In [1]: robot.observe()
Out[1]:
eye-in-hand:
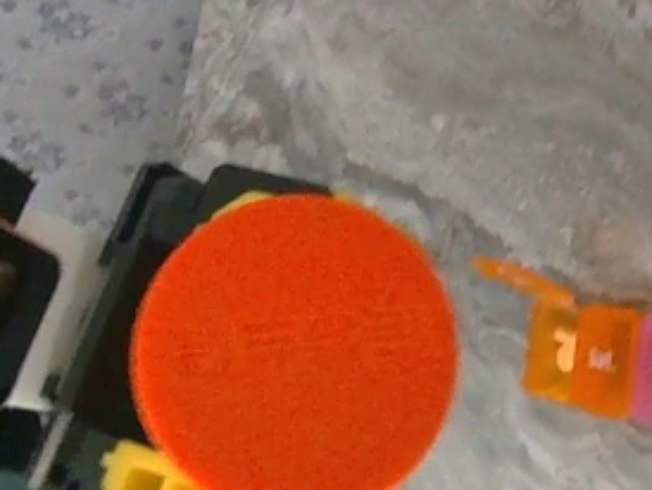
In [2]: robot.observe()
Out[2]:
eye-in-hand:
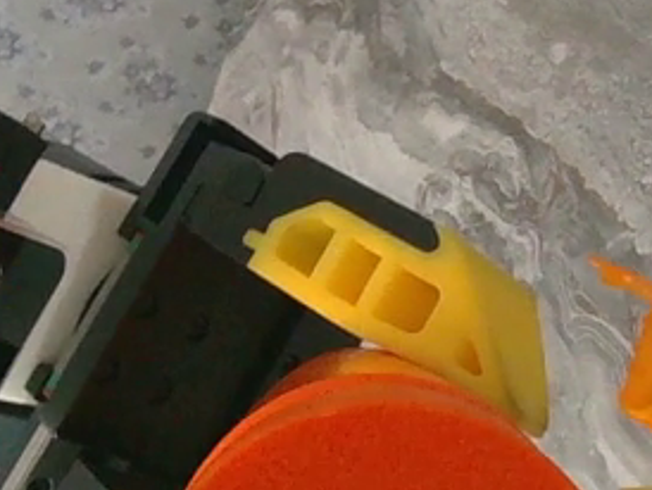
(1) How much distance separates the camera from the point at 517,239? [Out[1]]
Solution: Measured from the camera, the point at 517,239 is 42.7 centimetres away.
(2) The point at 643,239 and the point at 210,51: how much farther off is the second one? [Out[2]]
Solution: The depth gap between the point at 643,239 and the farther point at 210,51 is 43.2 centimetres.
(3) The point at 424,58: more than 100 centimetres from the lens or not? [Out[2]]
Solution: no
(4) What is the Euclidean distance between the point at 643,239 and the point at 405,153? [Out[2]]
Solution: The vector from the point at 643,239 to the point at 405,153 has a length of 17.1 centimetres.
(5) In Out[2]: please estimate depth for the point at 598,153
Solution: The distance between the lens and the point at 598,153 is 37.8 centimetres.
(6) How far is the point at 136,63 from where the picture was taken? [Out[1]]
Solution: In camera coordinates, the point at 136,63 has a depth of 83.4 centimetres.
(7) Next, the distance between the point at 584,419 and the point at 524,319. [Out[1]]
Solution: The real-world distance between the point at 584,419 and the point at 524,319 is approximately 5.5 centimetres.
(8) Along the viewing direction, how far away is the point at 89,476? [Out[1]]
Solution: The range from the camera to the point at 89,476 is 23.6 centimetres.
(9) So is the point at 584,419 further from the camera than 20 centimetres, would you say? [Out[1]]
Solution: yes
